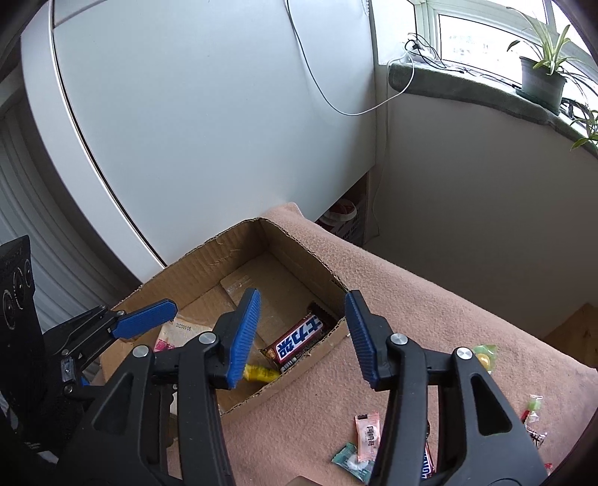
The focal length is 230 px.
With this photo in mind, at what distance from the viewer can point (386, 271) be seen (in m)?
0.262

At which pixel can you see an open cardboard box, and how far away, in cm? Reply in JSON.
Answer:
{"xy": [224, 247], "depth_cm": 27.2}

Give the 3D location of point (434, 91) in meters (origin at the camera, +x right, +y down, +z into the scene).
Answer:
(0.321, -0.348, 0.400)

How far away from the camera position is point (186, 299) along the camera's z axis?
26.2 cm

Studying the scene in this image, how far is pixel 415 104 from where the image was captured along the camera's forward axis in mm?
461

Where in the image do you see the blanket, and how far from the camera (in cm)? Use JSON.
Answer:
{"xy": [429, 298], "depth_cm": 22.6}

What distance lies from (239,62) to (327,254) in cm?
28.6

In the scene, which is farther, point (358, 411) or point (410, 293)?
point (410, 293)

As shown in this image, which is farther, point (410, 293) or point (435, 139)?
point (435, 139)

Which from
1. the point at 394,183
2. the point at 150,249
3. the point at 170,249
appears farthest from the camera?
the point at 394,183

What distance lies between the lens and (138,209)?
0.723ft

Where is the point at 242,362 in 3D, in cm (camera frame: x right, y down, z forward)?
(-2.3, 4.9, 7.8)

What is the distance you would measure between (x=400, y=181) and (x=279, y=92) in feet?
1.589

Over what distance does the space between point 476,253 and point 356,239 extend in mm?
446

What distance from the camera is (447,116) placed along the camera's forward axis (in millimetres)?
421

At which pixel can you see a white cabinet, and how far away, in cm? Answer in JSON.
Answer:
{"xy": [187, 112], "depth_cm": 22.0}

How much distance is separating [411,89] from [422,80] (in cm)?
4.0

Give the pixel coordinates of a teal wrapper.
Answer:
[347, 458]

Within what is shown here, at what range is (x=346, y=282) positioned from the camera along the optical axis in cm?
26.3

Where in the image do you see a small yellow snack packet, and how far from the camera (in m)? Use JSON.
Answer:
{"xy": [259, 372], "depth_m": 0.194}

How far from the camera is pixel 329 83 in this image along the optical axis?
1.237ft

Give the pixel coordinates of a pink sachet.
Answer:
[368, 435]

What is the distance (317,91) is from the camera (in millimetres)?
364
